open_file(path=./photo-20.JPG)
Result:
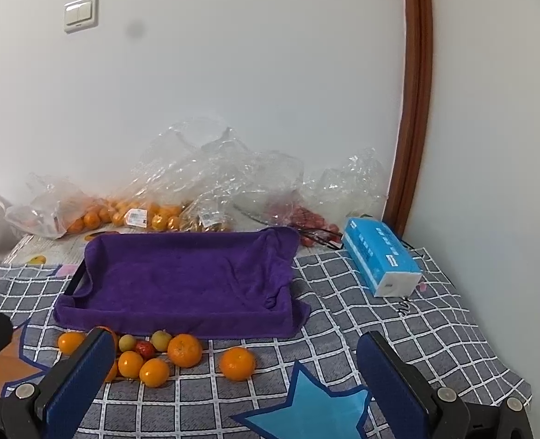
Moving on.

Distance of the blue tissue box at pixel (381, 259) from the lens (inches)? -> 17.1 inches.
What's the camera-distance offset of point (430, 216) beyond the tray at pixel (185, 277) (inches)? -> 7.6 inches.
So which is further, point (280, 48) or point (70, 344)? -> Point (280, 48).
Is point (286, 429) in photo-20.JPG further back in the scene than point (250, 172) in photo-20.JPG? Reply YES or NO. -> NO.
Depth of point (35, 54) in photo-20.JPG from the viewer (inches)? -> 16.9 inches.
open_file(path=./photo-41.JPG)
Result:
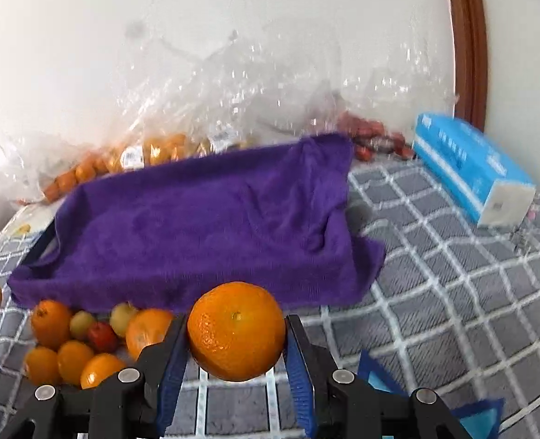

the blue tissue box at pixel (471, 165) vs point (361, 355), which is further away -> The blue tissue box at pixel (471, 165).
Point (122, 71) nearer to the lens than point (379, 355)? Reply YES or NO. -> NO.
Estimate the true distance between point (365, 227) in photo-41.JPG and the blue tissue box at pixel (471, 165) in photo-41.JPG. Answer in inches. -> 5.3 inches.
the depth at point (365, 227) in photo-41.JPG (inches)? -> 9.9 inches.
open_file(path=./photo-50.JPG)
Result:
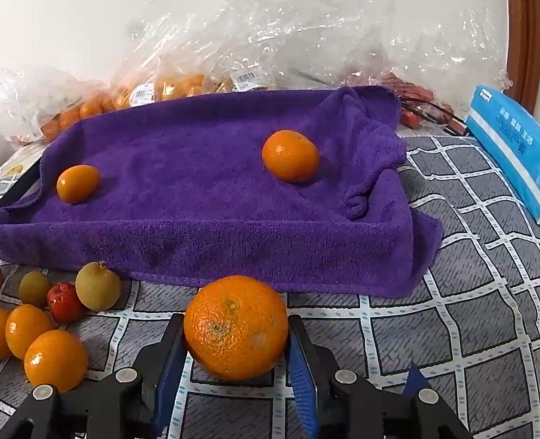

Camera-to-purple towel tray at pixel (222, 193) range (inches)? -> 7.9 inches.
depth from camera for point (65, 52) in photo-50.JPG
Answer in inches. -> 15.2 inches.
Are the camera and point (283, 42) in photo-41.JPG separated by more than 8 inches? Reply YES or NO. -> YES.
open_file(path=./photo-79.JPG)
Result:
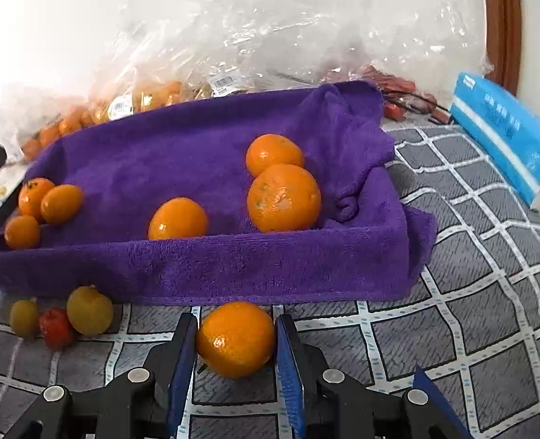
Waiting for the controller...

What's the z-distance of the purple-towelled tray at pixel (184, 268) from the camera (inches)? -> 5.1 inches.
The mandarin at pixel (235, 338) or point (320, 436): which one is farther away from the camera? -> The mandarin at pixel (235, 338).
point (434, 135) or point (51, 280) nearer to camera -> Point (51, 280).
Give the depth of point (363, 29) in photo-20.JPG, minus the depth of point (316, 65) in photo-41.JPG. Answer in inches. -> 8.5 inches.
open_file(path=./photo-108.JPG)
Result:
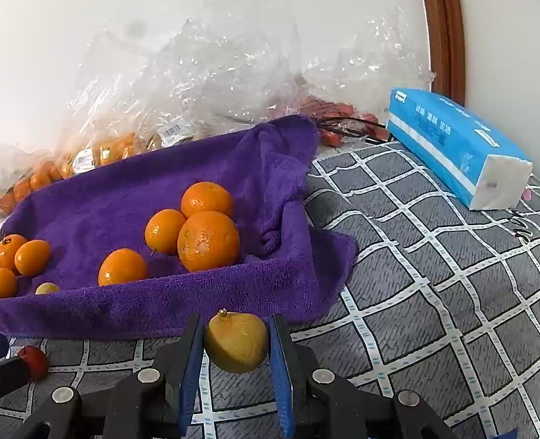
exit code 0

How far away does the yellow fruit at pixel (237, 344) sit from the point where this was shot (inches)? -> 3.9 inches.
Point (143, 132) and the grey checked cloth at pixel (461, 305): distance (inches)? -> 16.2 inches.
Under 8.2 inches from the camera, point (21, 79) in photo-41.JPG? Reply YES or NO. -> NO.
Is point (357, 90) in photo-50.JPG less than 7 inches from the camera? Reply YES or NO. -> NO.
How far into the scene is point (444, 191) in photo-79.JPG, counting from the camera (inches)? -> 7.6 inches.
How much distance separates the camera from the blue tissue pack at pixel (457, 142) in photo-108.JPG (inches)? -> 7.8 inches.
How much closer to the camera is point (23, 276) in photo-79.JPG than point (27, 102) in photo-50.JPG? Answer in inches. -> 5.5 inches.
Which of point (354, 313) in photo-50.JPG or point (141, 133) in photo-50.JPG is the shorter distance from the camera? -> Point (354, 313) in photo-50.JPG.
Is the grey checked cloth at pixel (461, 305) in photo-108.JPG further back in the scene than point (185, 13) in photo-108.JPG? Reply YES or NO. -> NO.
